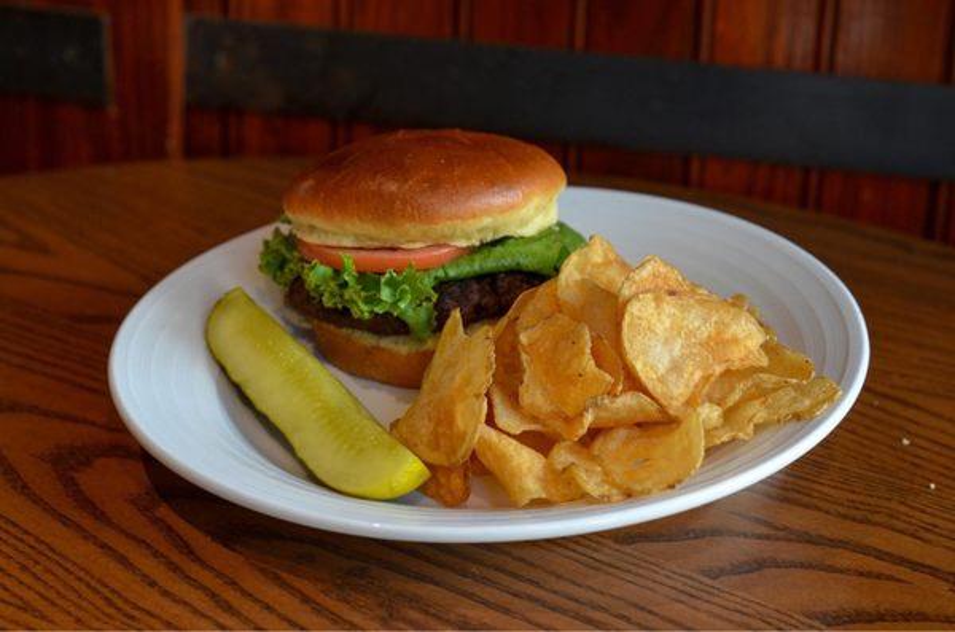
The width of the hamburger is 12 cm.
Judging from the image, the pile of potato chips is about 14 cm long.
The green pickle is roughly 3 cm across.
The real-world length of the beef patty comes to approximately 10 cm.
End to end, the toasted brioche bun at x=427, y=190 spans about 11 cm.
